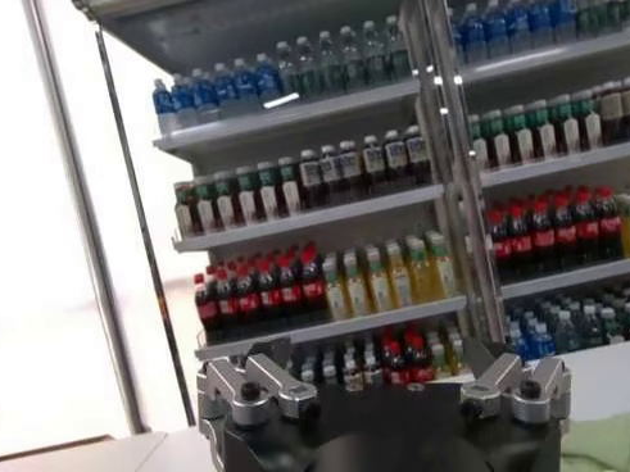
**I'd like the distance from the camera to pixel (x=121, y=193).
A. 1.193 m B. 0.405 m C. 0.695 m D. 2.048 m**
D. 2.048 m

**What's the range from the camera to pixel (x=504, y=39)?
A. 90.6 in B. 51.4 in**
B. 51.4 in

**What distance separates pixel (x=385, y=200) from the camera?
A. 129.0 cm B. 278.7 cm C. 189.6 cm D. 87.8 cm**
A. 129.0 cm

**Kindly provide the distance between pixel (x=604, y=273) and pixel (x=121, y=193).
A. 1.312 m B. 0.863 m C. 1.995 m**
C. 1.995 m

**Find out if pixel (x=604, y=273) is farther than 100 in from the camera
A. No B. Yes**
A. No

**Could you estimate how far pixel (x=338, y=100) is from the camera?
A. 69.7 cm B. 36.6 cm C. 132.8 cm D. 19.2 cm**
C. 132.8 cm

